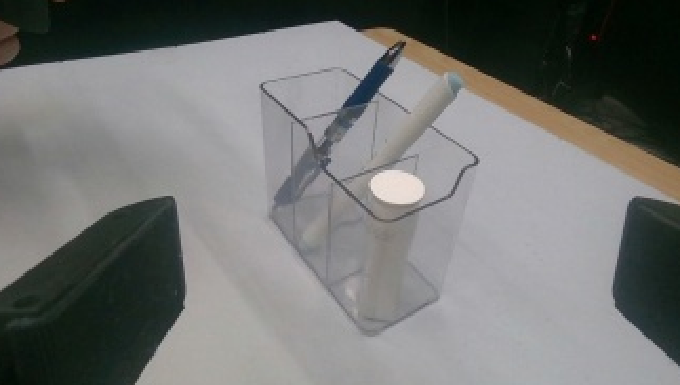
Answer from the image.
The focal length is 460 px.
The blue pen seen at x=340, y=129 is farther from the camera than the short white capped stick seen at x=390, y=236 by 65 mm.
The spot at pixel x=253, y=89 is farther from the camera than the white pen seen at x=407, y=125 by 253 mm.
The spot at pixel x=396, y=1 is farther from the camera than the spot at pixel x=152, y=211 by 1335 mm.
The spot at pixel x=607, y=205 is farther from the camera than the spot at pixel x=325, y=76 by 67 mm.
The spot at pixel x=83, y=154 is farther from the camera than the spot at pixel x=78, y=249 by 310 mm.
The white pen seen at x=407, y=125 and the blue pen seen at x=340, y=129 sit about 46 mm from each other.
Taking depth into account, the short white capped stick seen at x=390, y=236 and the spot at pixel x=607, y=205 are 244 mm apart.
